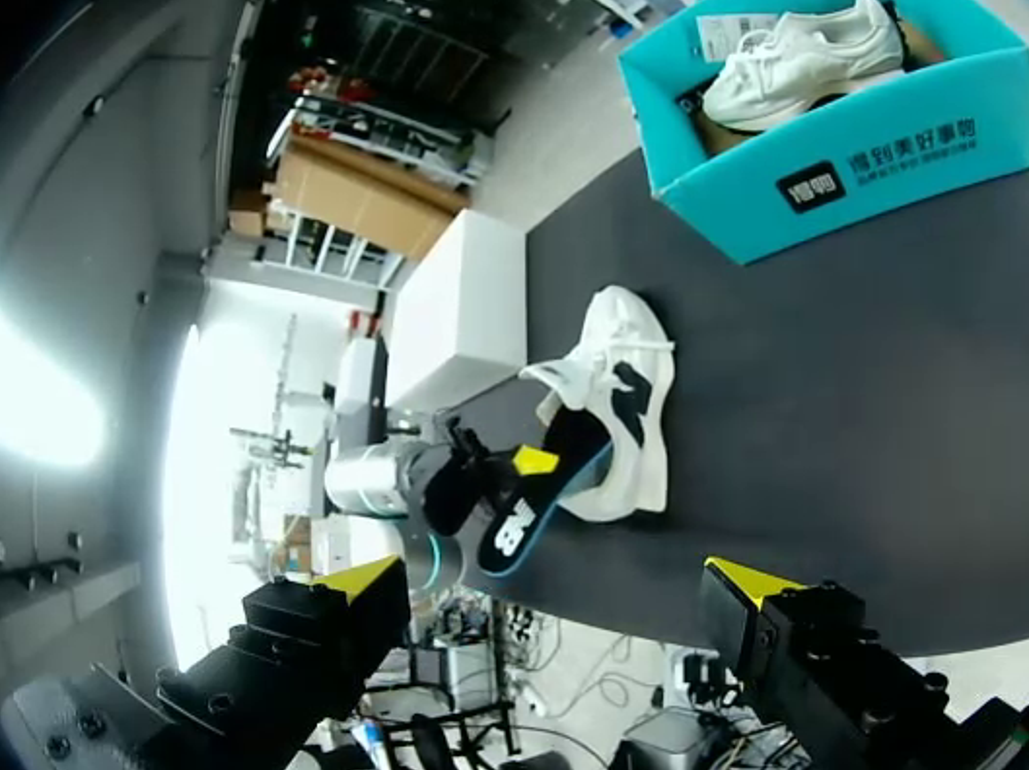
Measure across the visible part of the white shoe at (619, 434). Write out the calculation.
Physical span ≈ 23.8 cm
Endpoints: (583, 320), (643, 508)
Span in pixels = √((643 - 583)² + (508 - 320)²) = 197 px
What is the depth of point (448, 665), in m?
1.771
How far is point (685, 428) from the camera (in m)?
0.446
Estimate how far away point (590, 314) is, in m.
0.509
